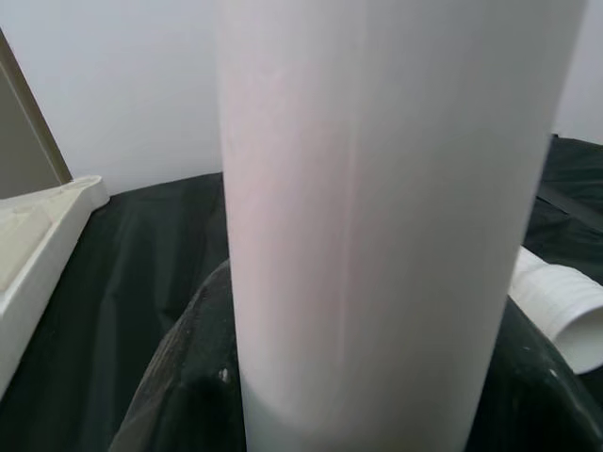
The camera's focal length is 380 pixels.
1. what depth is the point at column 199, row 211 at
(in centimeters)
42.5 centimetres.
2. Estimate the camera's range to the point at column 592, row 313. (in centimeters)
18.0 centimetres.
3. the point at column 406, row 271 vs the point at column 31, row 344, which is further away
The point at column 31, row 344.
